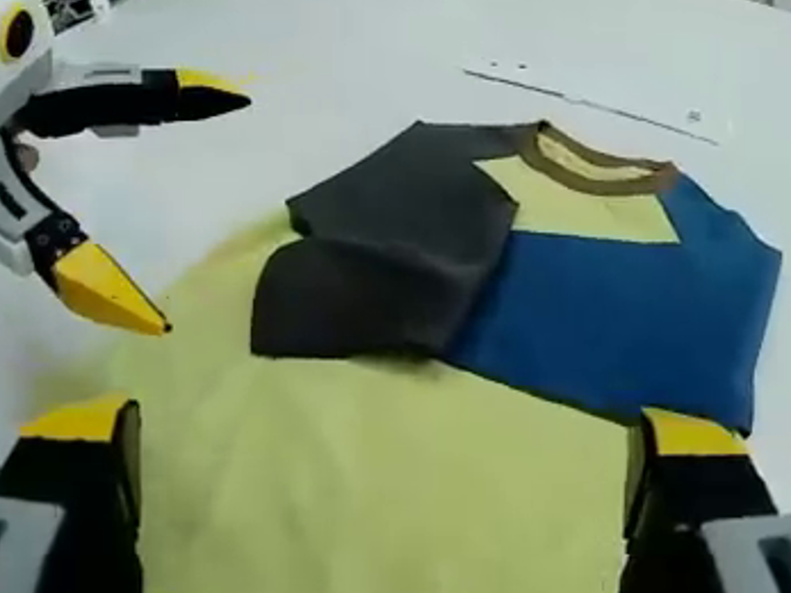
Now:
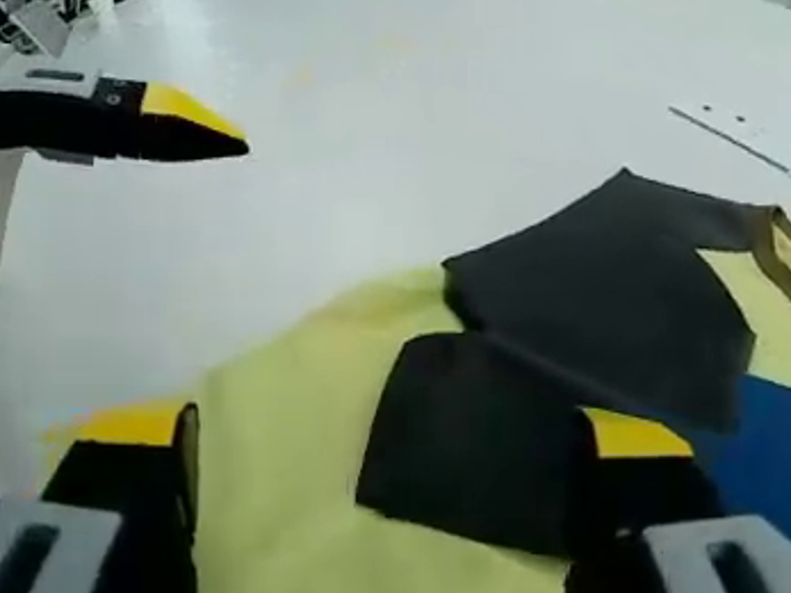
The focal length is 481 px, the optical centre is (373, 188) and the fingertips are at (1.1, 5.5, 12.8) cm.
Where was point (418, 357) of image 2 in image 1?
[278, 261]
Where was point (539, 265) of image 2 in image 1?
[351, 191]
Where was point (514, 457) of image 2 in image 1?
[348, 302]
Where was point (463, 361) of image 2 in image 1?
[307, 256]
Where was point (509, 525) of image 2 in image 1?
[353, 343]
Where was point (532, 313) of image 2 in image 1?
[350, 219]
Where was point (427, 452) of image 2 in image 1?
[293, 314]
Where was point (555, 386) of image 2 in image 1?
[370, 258]
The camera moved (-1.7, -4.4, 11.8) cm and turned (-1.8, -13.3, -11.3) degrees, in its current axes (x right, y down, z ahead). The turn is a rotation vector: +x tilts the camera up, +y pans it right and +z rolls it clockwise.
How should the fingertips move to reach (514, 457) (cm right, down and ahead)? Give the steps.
Match in image 1: (348, 302)
Lens distortion: too large to triangulate
Depth ≈ 16.0 cm
Right of the camera ≈ 5.5 cm
Down from the camera ≈ 10.4 cm
From the fingertips = (right, down, depth) − fingertips = (5.5, 10.4, 16.0) − (1.1, 5.5, 12.8) = (4.4, 4.9, 3.2) cm
If I closed now, would that point be between the fingertips? no
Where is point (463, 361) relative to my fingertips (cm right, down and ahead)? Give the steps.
Match in image 1: (307, 256)
Lens distortion: too large to triangulate
Depth ≈ 19.9 cm
Right of the camera ≈ 4.0 cm
Down from the camera ≈ 7.6 cm
From the fingertips = (right, down, depth) − fingertips = (4.0, 7.6, 19.9) − (1.1, 5.5, 12.8) = (2.9, 2.1, 7.1) cm
If I closed now, would that point be between the fingertips? no
